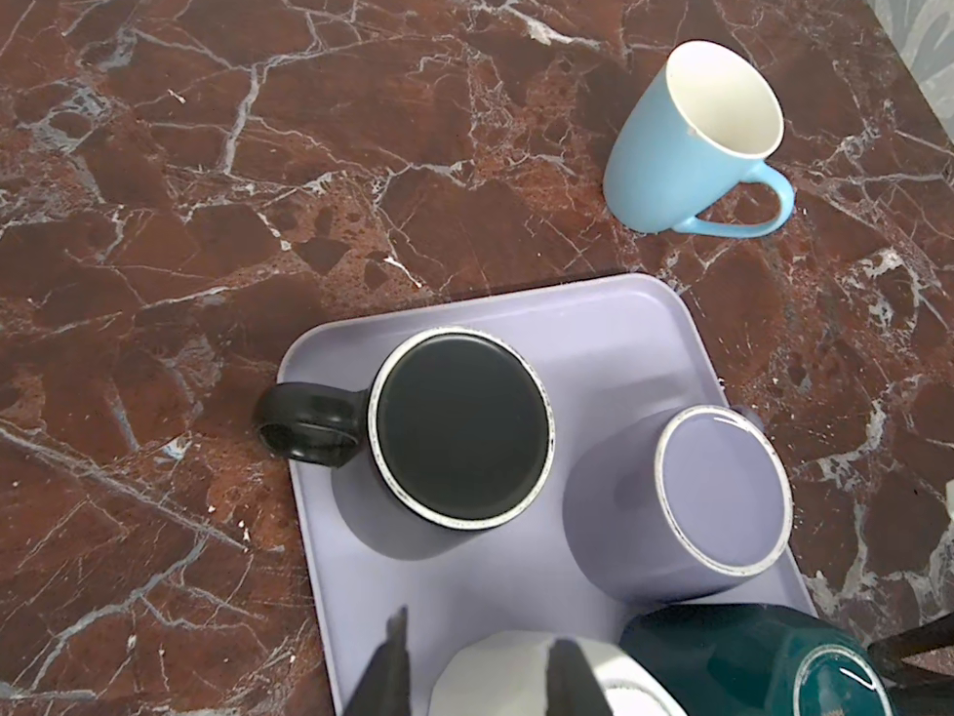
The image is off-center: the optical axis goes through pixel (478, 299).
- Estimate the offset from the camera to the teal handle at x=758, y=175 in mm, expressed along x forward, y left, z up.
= [401, -171, 74]
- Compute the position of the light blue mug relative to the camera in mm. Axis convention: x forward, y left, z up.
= [408, -118, 82]
